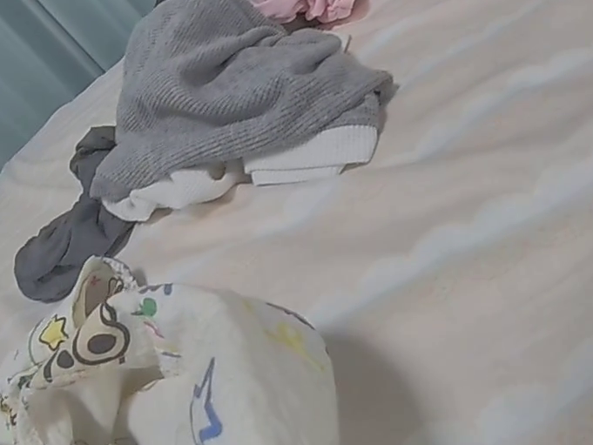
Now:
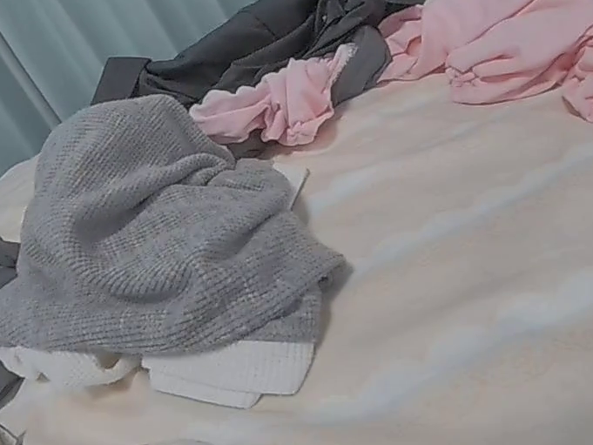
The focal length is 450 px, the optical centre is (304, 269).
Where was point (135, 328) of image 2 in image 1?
[242, 132]
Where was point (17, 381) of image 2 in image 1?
[131, 227]
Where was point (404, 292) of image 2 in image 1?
[439, 87]
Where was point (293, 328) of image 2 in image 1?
[362, 116]
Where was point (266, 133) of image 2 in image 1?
[309, 13]
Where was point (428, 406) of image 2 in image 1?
[465, 139]
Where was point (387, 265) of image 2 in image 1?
[423, 76]
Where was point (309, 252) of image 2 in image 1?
[364, 70]
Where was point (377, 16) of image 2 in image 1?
out of view
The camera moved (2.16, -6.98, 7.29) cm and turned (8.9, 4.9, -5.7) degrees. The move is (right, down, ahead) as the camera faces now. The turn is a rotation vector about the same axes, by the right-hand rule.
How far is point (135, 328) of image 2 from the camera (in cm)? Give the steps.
Same point in image 1: (242, 132)
Lens distortion: too large to triangulate
Depth by eye ≈ 19.6 cm
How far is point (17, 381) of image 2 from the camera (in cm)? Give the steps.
Same point in image 1: (131, 227)
Lens distortion: too large to triangulate
Depth by eye ≈ 27.2 cm
